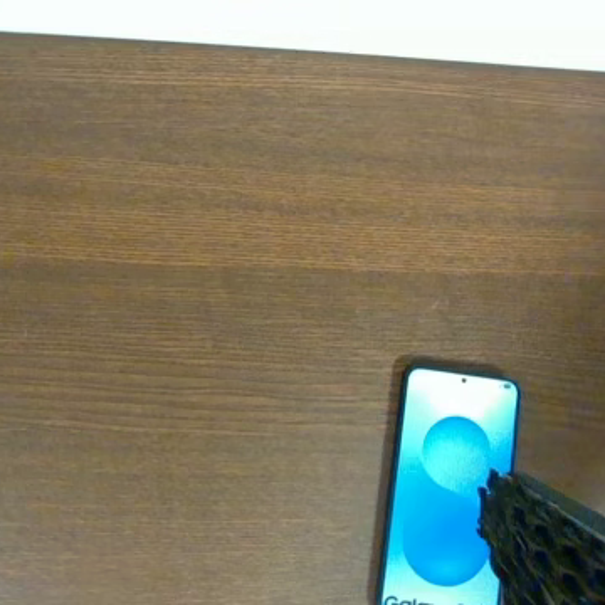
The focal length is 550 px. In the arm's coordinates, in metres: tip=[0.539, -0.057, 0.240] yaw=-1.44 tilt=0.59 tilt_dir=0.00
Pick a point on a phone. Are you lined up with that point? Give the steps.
Phone: pixel (456, 431)
Going straight down, the gripper lands at: (206, 408)
Offset right in the picture ≈ 0.158 m
Offset up in the picture ≈ -0.014 m
Picture right, in the arm's axes = (cos(yaw), sin(yaw)) = (cos(-1.44), sin(-1.44)) = (0.130, -0.991)
Picture up, in the arm's axes = (-sin(yaw), cos(yaw)) = (0.991, 0.130)
Move = offset right × picture right + offset up × picture up = 0.158 × (0.130, -0.991) + (-0.014) × (0.991, 0.130) = (0.007, -0.158) m
New position = tip + move = (0.539, -0.057) + (0.007, -0.158) = (0.546, -0.215) m
Distance to move = √(0.007² + (-0.158)²) = 0.158 m
Lined up (within 0.02 m)? 0.158 ≥ 0.02, so no
